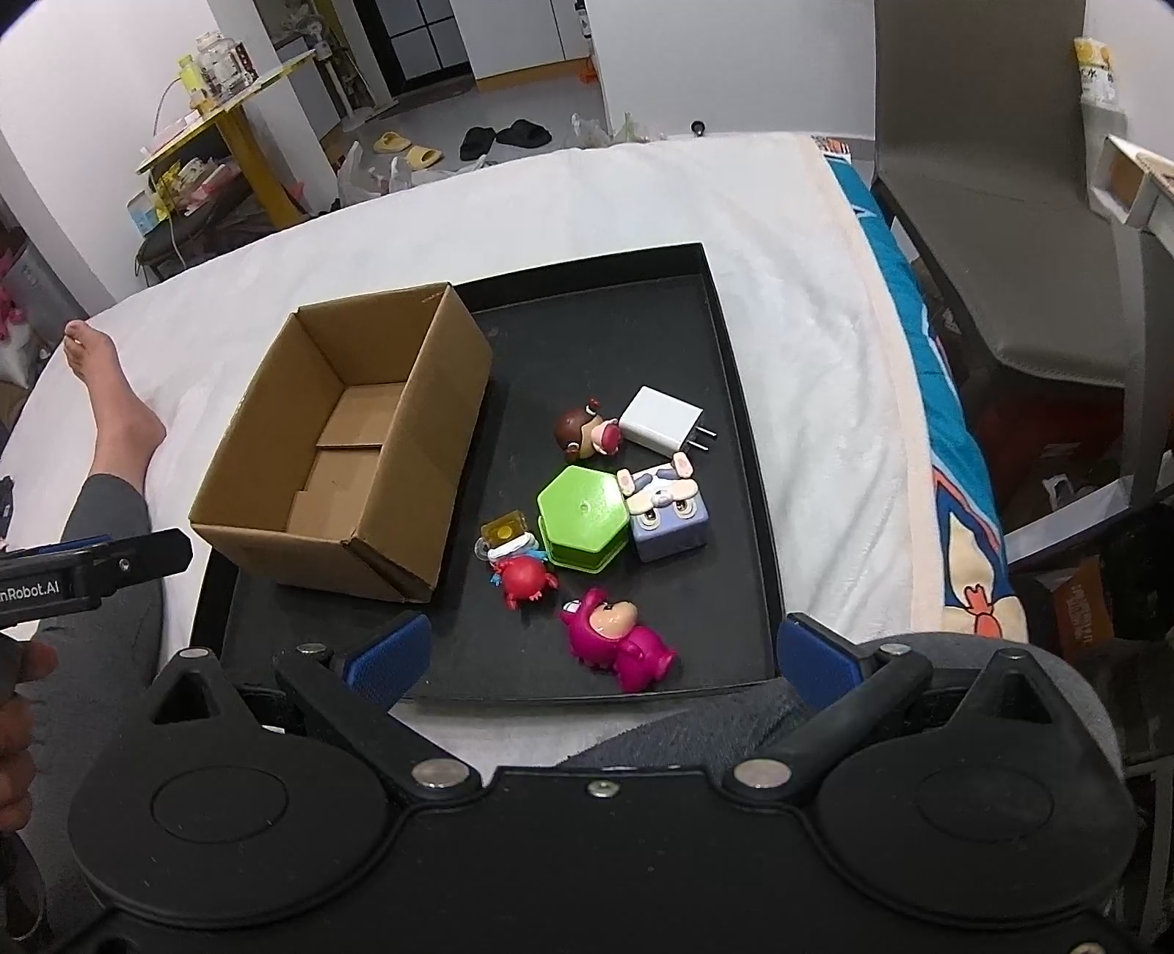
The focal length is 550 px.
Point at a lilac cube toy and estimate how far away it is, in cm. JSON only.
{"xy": [666, 508], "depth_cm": 30.5}
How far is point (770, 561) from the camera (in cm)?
29.6
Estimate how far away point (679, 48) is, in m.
1.15
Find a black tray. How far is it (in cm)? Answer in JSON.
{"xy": [609, 326], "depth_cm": 43.2}
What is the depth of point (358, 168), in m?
1.40
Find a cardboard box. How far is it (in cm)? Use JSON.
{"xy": [332, 478], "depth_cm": 39.6}
